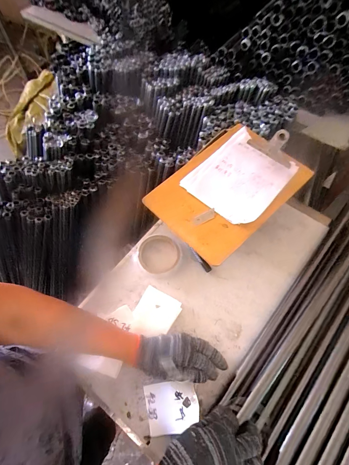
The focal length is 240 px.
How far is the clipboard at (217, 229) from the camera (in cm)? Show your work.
Opposite edges: (196, 253), (295, 160)
Real size ≈ 26.0 cm
Size in the image = √((295 - 196)² + (253 - 160)²) = 136 px
Depth = focal length · real size / size in the image = 240 · 26.0 / 136 = 45.9 cm
